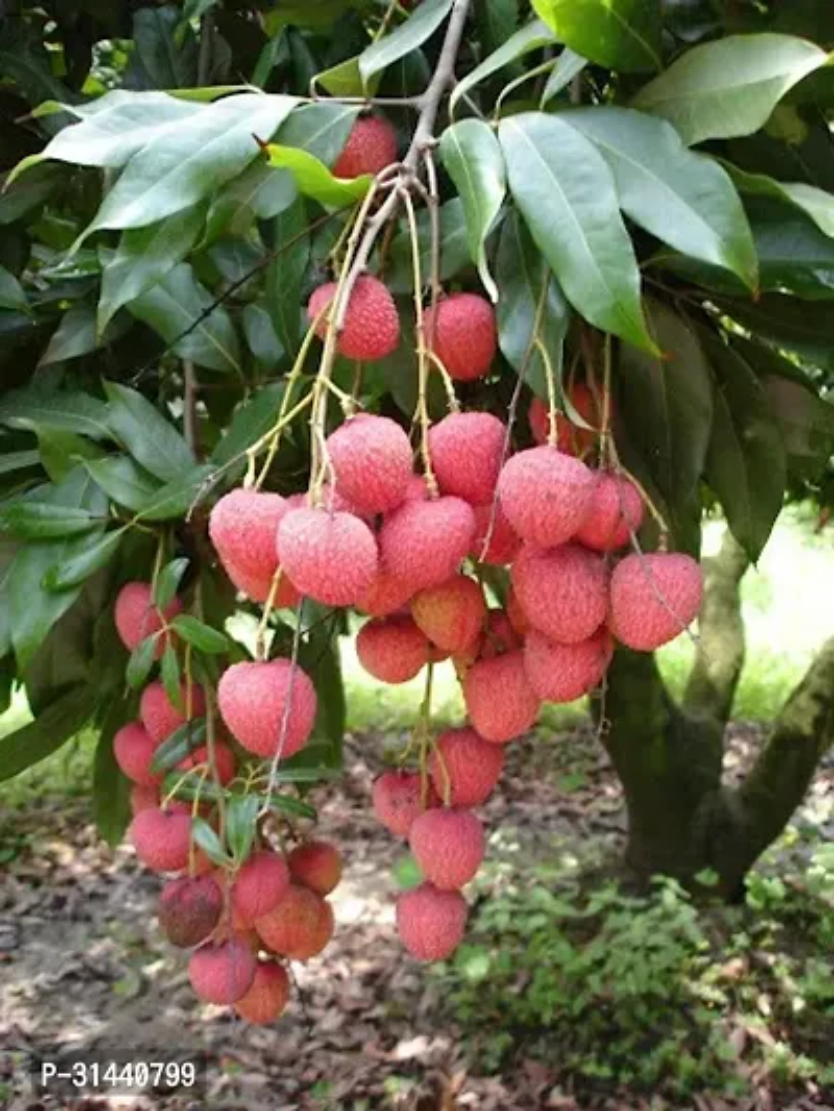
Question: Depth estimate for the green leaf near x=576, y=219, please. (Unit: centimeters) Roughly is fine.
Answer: Roughly 66 cm

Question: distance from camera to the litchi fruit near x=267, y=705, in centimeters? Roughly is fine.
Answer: Roughly 72 cm

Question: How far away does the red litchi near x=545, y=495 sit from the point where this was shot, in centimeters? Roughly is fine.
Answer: Roughly 67 cm

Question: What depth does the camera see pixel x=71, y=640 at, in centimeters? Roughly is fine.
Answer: Roughly 103 cm

